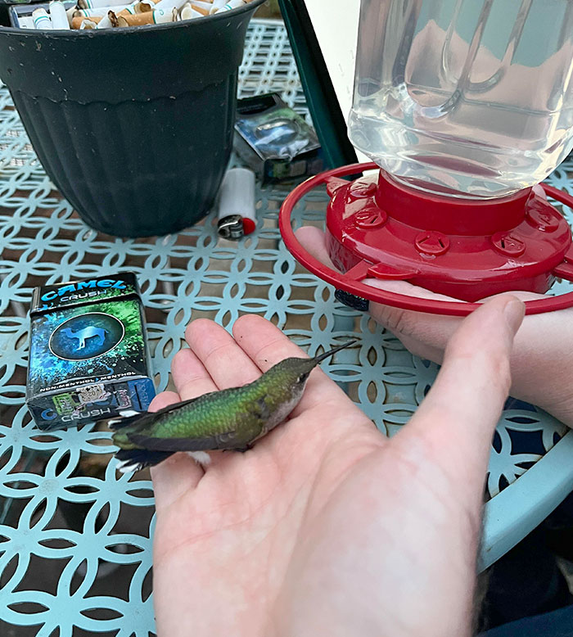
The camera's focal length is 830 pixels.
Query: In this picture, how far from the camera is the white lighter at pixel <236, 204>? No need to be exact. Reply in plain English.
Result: Roughly 0.52 metres.
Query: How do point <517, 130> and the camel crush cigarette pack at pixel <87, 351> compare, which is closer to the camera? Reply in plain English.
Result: Closer: the camel crush cigarette pack at pixel <87, 351>
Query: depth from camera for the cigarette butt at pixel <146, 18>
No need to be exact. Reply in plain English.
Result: 0.42 metres from the camera.
